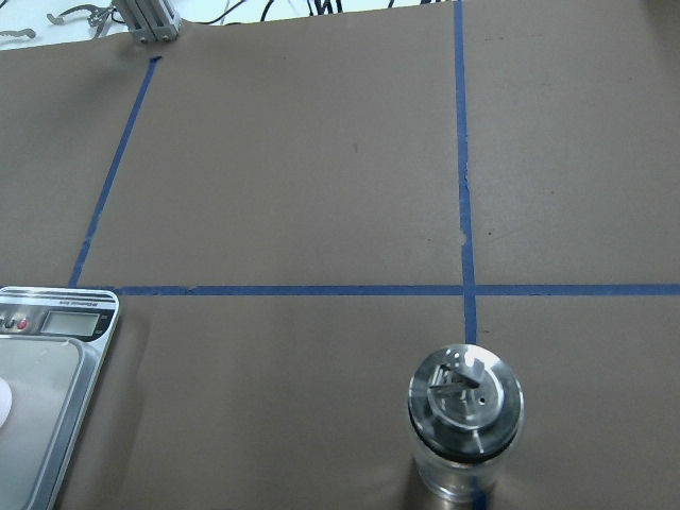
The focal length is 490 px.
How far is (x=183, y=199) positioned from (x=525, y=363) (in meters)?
0.379

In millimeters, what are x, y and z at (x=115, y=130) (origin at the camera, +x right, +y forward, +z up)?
(-280, 608, 153)

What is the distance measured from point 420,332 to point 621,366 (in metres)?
0.155

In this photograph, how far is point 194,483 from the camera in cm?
38.6

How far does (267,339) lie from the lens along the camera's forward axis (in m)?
0.437

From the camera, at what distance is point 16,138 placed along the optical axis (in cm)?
63.3

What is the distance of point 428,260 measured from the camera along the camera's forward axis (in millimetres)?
449

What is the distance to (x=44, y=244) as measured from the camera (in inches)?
21.05

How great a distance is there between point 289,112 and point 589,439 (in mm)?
441

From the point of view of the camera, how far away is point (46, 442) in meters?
0.383

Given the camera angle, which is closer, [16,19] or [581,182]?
[581,182]

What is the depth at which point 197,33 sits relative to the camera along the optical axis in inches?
26.46

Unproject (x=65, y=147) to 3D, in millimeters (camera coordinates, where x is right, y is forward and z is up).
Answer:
(-342, 609, 132)

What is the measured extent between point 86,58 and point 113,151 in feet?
0.662

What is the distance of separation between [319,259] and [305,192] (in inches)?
3.26

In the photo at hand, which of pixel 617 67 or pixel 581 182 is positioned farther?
pixel 617 67

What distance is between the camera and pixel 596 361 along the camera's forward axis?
382 millimetres

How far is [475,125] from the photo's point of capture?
518 millimetres

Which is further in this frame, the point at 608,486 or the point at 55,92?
the point at 55,92

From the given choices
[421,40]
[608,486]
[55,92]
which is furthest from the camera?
[55,92]

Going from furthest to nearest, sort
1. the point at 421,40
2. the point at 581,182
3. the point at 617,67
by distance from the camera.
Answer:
the point at 421,40 > the point at 617,67 > the point at 581,182

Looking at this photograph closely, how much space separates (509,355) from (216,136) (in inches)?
15.66

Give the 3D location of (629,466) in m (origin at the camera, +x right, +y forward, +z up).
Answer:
(0.202, 0.343, -0.150)
